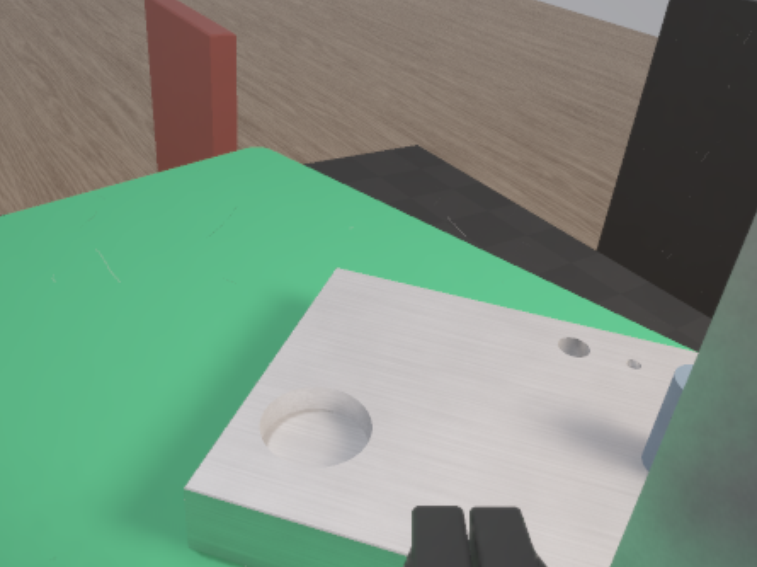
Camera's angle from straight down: 57°
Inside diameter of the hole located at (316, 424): 40 millimetres
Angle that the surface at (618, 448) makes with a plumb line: 90°
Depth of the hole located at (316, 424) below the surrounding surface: 11 millimetres
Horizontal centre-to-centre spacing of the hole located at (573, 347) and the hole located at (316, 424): 124 millimetres
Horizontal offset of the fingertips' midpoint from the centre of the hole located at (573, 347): 180 millimetres
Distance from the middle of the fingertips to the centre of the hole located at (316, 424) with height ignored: 109 millimetres
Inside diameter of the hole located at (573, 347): 14 millimetres
